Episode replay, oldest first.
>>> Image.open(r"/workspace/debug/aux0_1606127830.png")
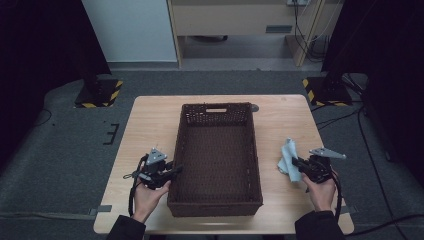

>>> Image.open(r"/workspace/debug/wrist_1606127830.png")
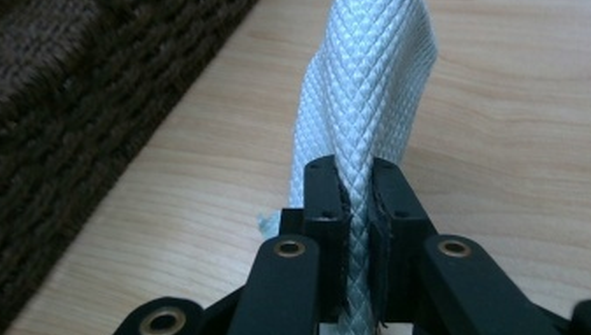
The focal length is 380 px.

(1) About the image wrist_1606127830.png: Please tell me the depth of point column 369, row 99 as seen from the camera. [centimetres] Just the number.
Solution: 9.4
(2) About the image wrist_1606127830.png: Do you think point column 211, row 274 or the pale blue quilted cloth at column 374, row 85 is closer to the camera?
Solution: pale blue quilted cloth at column 374, row 85
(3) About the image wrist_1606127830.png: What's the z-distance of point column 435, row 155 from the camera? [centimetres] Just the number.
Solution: 18.3
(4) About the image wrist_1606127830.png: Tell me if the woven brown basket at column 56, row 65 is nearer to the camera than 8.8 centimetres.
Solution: No
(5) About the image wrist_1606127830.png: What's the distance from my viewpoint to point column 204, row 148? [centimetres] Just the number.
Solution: 21.5
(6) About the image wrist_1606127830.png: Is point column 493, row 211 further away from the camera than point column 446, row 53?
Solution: No
